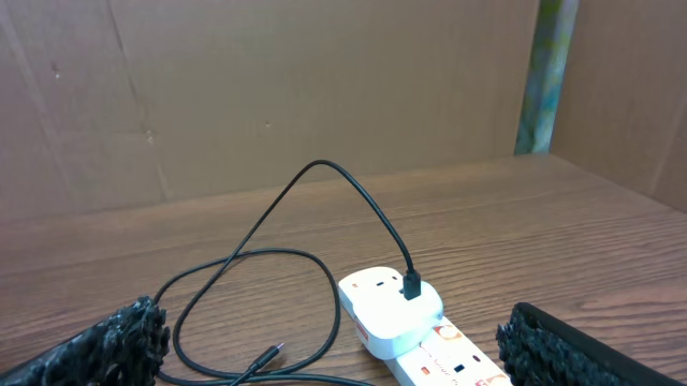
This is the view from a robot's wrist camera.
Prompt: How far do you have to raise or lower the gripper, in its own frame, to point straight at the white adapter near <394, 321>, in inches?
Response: Go 4.9 inches down.

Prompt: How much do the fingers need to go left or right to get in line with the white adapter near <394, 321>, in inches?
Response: 1.5 inches to the right, more or less.

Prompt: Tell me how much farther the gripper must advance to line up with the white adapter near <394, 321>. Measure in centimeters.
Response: 12.4 centimeters in the pointing direction.

